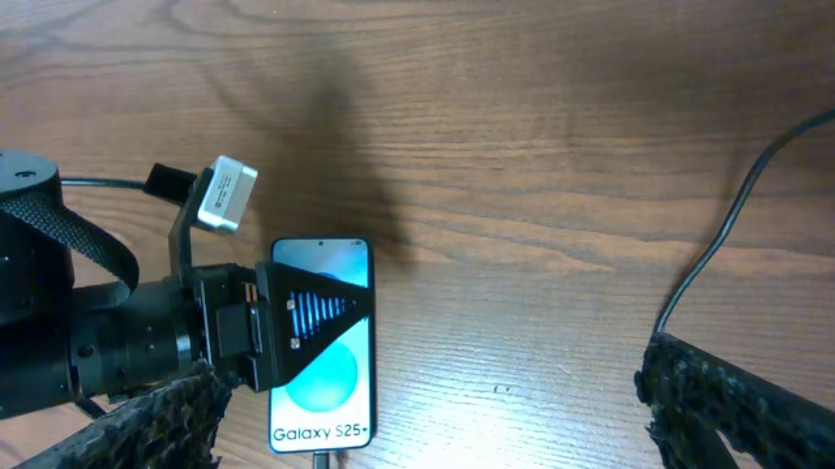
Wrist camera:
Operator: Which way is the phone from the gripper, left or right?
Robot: left
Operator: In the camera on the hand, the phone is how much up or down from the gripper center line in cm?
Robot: down by 16.4
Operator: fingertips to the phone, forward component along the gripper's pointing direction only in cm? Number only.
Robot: 15.0
